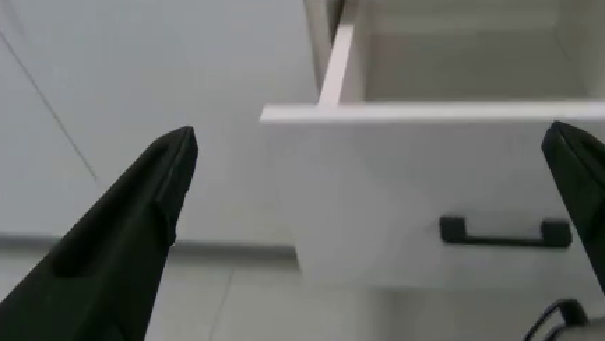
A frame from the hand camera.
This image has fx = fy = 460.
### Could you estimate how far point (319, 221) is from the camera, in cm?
I'd estimate 39.6 cm.

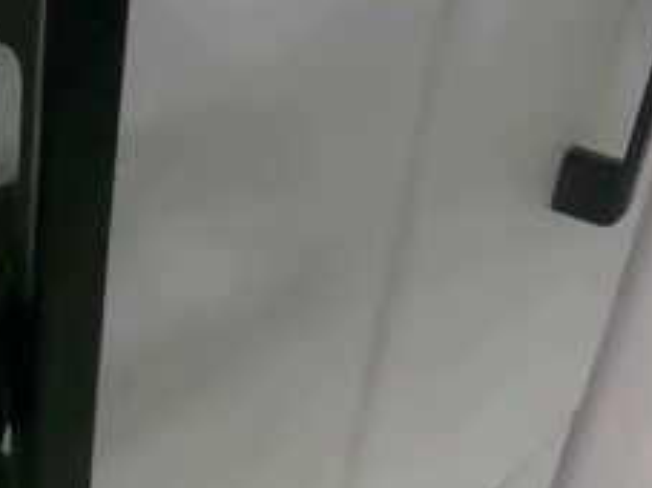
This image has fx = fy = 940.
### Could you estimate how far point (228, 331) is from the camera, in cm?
I'd estimate 21.5 cm.

